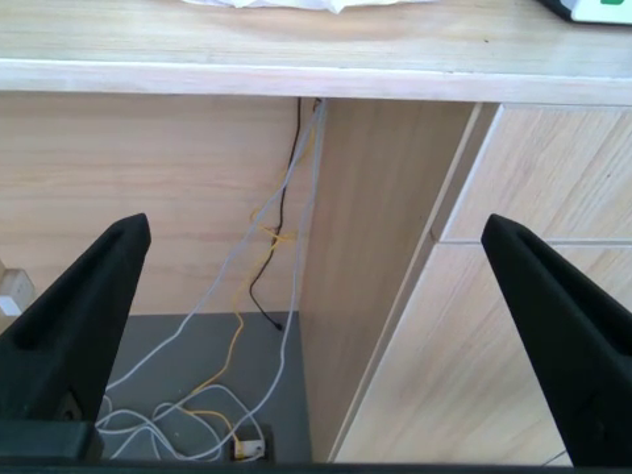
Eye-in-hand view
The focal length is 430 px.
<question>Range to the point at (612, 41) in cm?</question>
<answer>About 32.1 cm</answer>
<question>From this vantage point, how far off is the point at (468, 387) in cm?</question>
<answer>About 56.8 cm</answer>
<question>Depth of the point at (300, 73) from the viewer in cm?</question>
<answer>About 24.0 cm</answer>
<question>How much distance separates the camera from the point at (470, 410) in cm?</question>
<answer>About 62.0 cm</answer>
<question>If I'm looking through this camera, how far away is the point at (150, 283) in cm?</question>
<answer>About 110.9 cm</answer>
